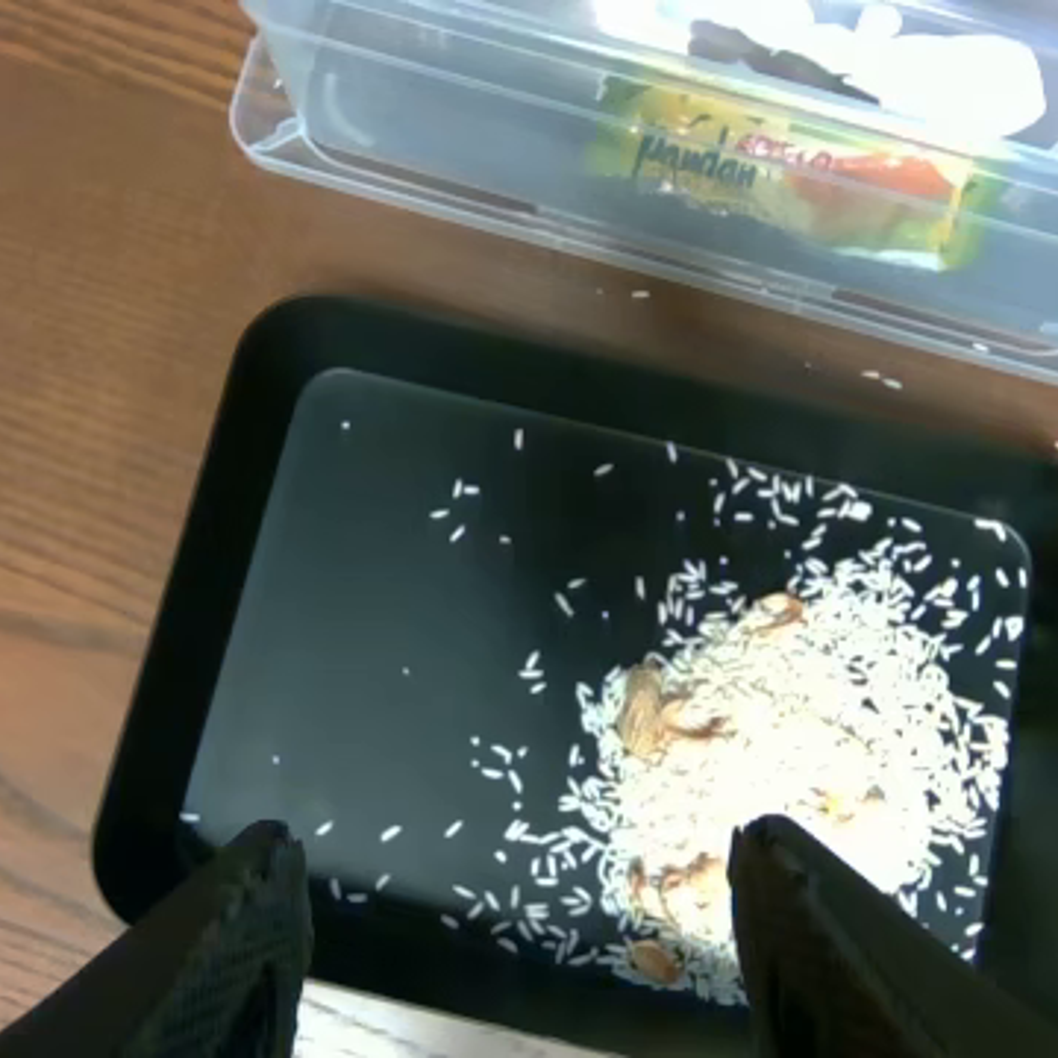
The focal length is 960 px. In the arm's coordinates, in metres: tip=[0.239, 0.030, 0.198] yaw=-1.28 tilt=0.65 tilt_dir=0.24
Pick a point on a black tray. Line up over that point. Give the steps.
Black tray: at (380, 398)
Going straight down, the gripper lands at: (482, 766)
Offset right in the image ≈ -0.036 m
Offset up in the image ≈ 0.118 m
Image right, in the arm's axes = (cos(yaw), sin(yaw)) = (cos(-1.28), sin(-1.28)) = (0.287, -0.958)
Image up, in the arm's axes = (-sin(yaw), cos(yaw)) = (0.958, 0.287)
Move = offset right × image right + offset up × image up = -0.036 × (0.287, -0.958) + 0.118 × (0.958, 0.287) = (0.103, 0.068) m
New position = tip + move = (0.239, 0.030) + (0.103, 0.068) = (0.342, 0.098) m
Length of the move = √(0.103² + 0.068²) = 0.123 m
Lined up before moving (within 0.02 m)? 0.123 ≥ 0.02, so no
